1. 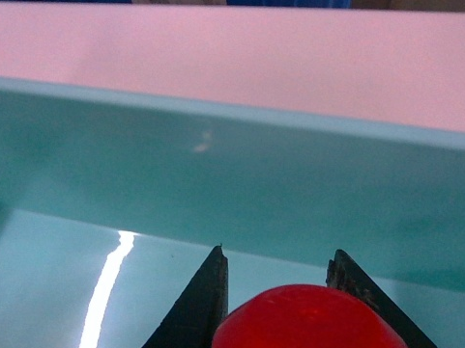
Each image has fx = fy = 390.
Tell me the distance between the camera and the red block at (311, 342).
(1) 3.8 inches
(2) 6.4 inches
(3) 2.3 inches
(3) 2.3 inches
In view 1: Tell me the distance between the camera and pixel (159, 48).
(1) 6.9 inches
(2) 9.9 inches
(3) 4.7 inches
(2) 9.9 inches
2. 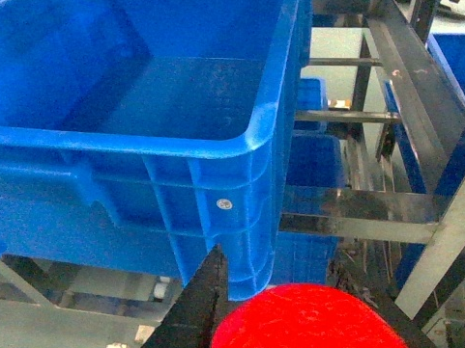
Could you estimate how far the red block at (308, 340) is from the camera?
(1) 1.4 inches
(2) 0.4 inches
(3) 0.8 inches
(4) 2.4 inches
(4) 2.4 inches
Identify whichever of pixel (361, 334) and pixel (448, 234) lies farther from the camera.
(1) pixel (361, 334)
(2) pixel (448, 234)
(2) pixel (448, 234)
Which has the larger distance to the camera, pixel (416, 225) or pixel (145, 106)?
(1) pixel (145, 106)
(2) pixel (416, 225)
(1) pixel (145, 106)
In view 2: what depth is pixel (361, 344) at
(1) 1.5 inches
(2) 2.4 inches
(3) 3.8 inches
(2) 2.4 inches
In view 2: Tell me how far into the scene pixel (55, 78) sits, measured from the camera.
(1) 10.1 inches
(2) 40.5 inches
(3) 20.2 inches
(3) 20.2 inches
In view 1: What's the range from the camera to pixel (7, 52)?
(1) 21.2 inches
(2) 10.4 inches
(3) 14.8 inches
(2) 10.4 inches
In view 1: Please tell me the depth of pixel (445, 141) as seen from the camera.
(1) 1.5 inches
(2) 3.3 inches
(2) 3.3 inches
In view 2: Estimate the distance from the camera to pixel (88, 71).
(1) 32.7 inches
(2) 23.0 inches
(2) 23.0 inches
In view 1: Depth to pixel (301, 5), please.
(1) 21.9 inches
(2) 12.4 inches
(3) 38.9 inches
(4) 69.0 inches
(2) 12.4 inches
